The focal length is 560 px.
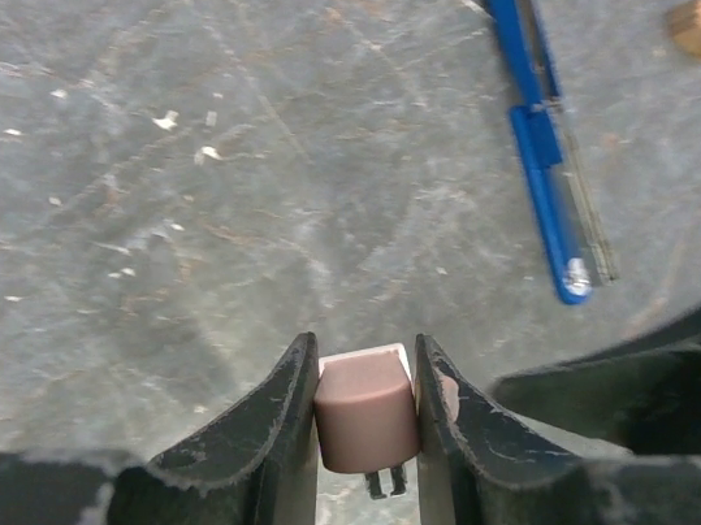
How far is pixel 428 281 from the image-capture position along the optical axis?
0.353m

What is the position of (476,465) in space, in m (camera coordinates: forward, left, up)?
(0.066, -0.015, -0.024)

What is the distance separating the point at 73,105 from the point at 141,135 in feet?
0.100

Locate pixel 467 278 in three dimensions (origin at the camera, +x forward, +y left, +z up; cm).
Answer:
(36.9, -7.8, -1.1)

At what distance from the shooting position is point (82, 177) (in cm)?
26.0

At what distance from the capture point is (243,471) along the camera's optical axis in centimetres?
6.7

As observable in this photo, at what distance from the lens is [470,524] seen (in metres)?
0.059

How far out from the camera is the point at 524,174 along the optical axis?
40.2cm

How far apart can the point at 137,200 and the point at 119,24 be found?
0.084 metres

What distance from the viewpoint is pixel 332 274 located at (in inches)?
12.56

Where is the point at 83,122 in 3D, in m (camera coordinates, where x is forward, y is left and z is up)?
(0.262, 0.121, 0.063)

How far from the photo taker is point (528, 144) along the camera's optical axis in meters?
0.395

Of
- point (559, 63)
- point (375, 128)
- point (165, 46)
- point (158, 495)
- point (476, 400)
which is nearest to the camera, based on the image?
point (158, 495)

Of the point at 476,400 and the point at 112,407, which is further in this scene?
the point at 112,407

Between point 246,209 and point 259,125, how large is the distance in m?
0.046

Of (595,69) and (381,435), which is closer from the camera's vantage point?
(381,435)

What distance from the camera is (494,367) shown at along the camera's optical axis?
14.81 inches

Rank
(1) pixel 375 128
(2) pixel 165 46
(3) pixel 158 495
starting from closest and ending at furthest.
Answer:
(3) pixel 158 495 → (2) pixel 165 46 → (1) pixel 375 128

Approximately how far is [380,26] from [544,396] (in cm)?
24.1

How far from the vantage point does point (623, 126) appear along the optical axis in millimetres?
468

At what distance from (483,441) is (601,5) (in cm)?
49.4

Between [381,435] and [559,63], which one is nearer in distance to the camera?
[381,435]

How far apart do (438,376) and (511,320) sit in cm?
29.5
